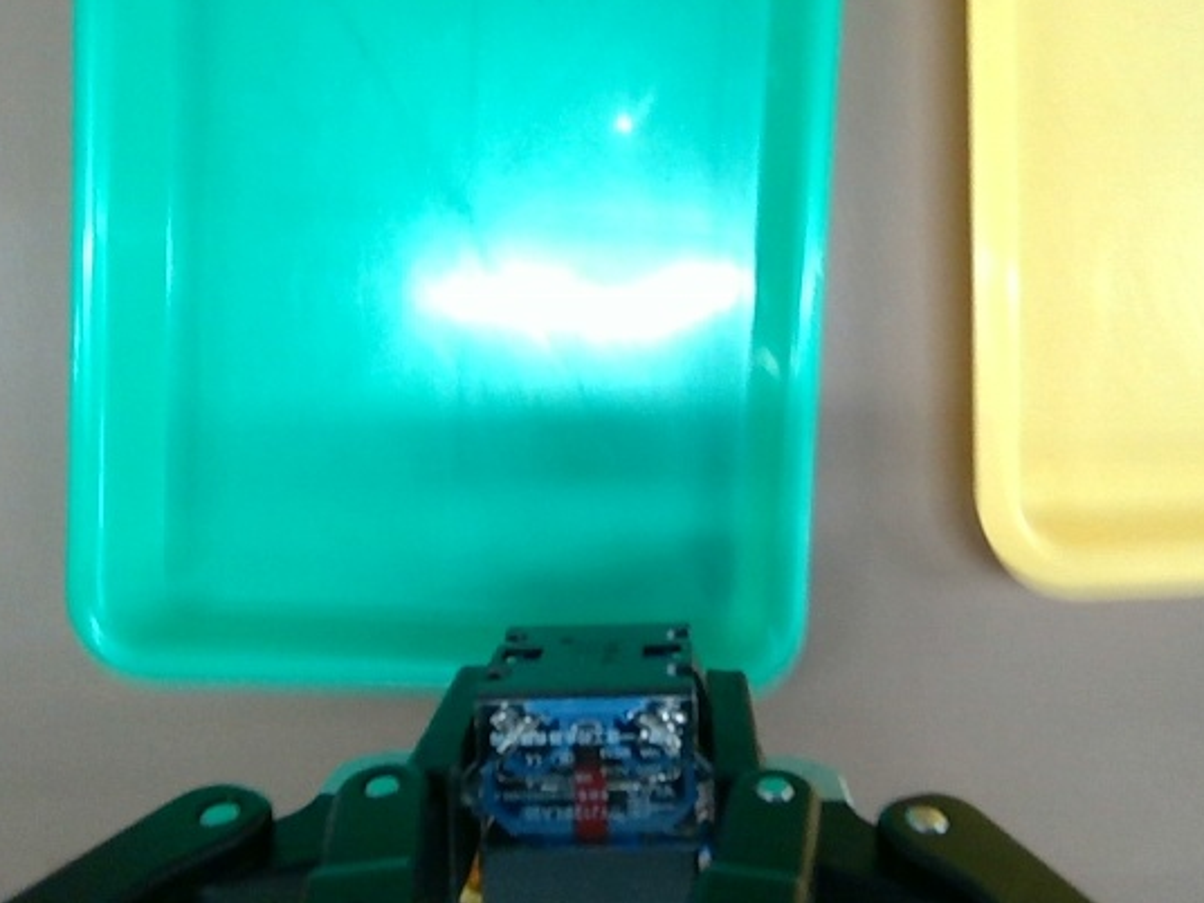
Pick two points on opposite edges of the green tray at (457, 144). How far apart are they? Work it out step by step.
Physical size ≈ 24.9 cm
Opposite edges: (75, 268), (821, 276)
Size in the image = √((821 − 75)² + (276 − 268)²) = 746 px
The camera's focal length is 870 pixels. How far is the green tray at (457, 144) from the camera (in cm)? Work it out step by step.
Distance from the camera = focal length × physical size / size in the image = 870 × 24.9 / 746 = 29.0 cm
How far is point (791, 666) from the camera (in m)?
0.33
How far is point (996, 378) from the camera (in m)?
0.30
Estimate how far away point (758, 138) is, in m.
0.32
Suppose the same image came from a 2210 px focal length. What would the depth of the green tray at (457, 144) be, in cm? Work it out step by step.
Distance from the camera = focal length × physical size / size in the image = 2210 × 24.9 / 746 = 73.8 cm
